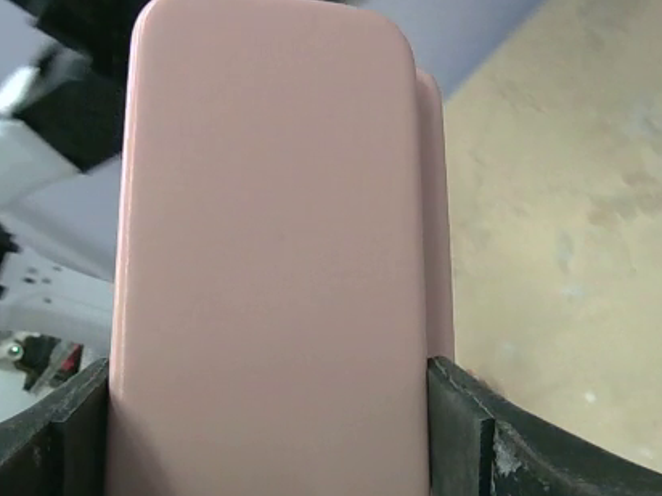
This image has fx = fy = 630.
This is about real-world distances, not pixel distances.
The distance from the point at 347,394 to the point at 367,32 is three inches.
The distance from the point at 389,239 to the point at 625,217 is sixteen inches.
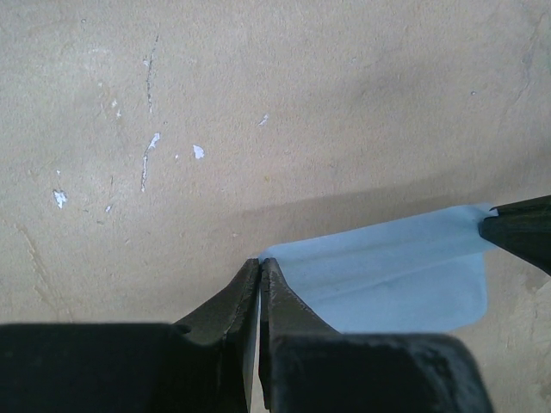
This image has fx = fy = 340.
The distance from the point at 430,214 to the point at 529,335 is five inches.
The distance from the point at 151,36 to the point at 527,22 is eight inches.
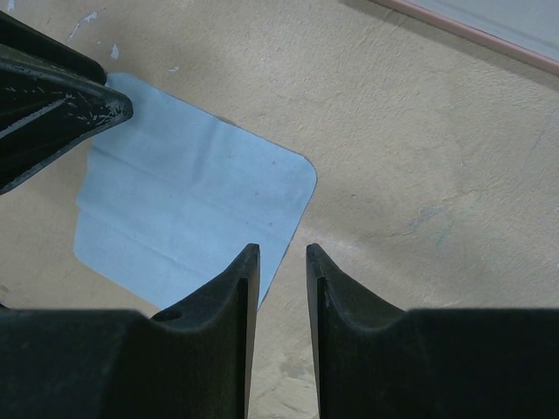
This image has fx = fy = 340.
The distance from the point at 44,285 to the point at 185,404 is eleven inches.
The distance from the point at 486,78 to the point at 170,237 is seven inches.
